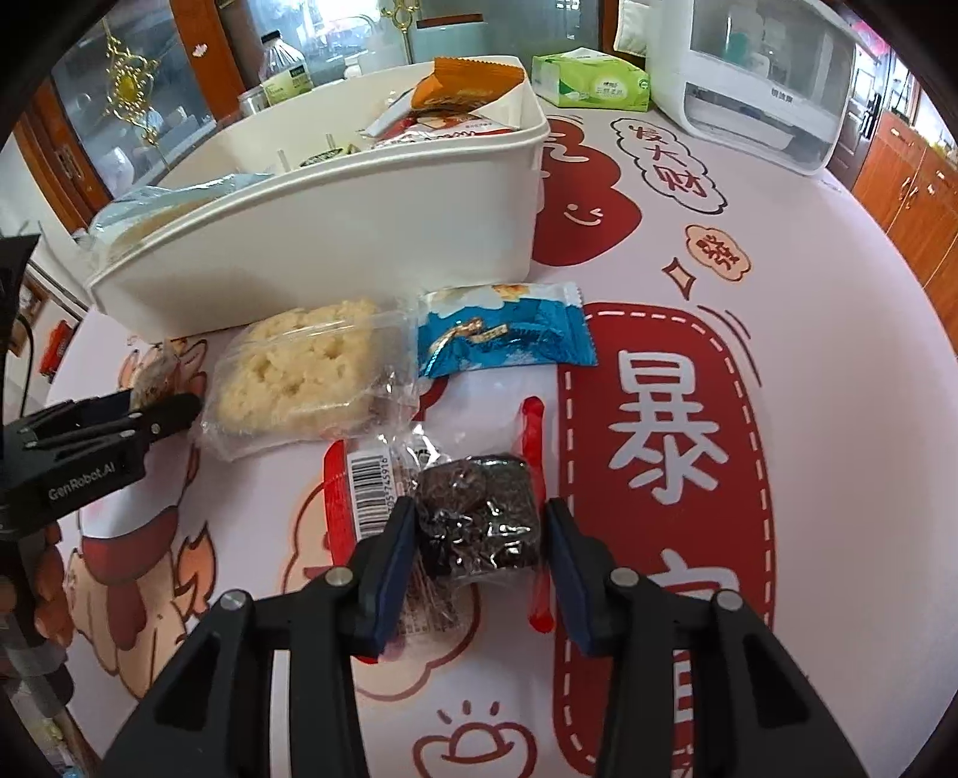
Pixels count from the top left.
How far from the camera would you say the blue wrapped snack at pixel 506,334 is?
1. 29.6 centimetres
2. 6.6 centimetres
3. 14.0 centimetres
3. 14.0 centimetres

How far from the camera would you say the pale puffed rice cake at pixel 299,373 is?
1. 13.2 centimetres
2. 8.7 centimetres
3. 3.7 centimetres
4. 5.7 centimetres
1. 13.2 centimetres

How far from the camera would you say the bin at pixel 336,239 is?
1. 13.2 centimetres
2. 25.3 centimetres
1. 13.2 centimetres

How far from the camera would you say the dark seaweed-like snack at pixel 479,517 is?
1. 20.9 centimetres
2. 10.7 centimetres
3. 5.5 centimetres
2. 10.7 centimetres

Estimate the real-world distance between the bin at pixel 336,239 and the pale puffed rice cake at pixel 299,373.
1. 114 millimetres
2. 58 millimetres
2. 58 millimetres

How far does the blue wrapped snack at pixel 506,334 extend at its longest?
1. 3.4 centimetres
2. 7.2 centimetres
2. 7.2 centimetres

